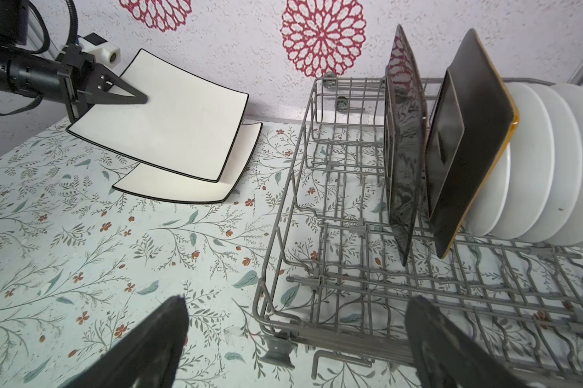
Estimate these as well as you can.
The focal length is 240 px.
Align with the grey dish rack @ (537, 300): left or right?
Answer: Right.
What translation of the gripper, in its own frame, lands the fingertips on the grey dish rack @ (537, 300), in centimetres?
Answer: Right by 28.2 cm, down by 16.0 cm, forward by 12.1 cm.
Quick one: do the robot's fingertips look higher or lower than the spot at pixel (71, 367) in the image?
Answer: Higher.
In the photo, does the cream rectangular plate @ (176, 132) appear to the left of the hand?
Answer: Yes.
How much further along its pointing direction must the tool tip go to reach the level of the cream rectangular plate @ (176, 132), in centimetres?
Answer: About 35.4 cm.
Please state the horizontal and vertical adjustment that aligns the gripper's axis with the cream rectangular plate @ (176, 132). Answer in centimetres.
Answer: Left by 21.2 cm, down by 4.2 cm.
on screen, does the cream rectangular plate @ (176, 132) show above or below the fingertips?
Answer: Above.
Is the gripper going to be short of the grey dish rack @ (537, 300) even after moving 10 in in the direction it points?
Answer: No.
